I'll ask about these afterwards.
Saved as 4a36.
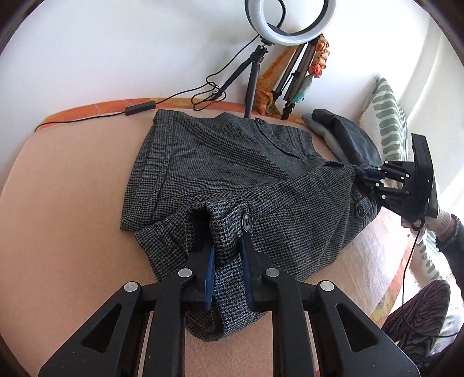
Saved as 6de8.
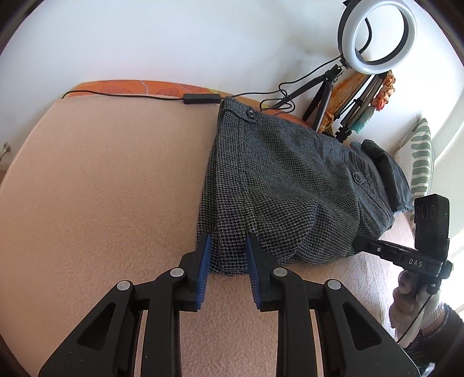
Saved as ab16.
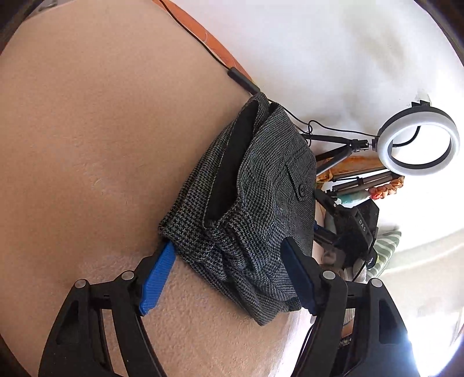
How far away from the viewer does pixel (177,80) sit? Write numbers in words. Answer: Fourteen centimetres.
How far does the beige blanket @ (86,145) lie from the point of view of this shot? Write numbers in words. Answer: Seven centimetres.
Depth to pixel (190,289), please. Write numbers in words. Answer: Ten centimetres.
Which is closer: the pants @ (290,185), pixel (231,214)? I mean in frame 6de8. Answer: Pixel (231,214).
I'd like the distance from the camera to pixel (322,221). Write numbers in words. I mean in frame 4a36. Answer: Fifteen centimetres.
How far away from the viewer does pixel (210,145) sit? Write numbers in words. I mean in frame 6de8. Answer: Twenty-three centimetres.
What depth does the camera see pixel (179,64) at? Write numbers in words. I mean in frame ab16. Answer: Fourteen centimetres.
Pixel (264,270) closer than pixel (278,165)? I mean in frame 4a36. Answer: Yes.
